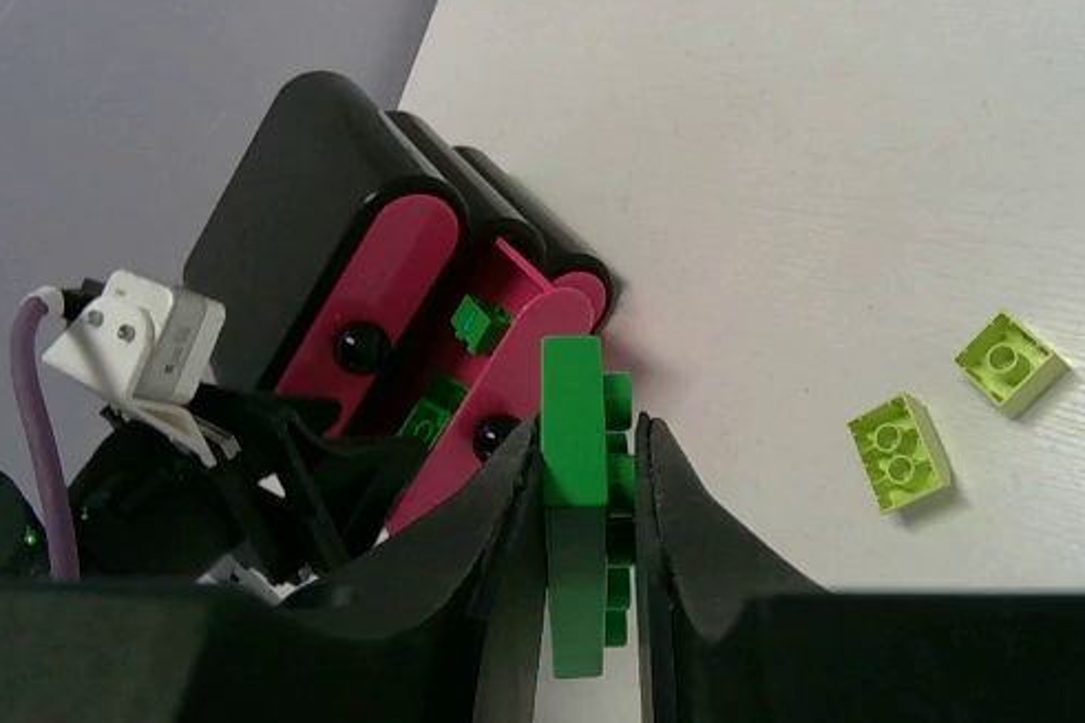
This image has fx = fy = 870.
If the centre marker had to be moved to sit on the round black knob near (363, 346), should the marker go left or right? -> left
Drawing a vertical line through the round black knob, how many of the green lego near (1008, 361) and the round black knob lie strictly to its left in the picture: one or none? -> none
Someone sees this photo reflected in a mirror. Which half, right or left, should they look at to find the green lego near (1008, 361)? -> left
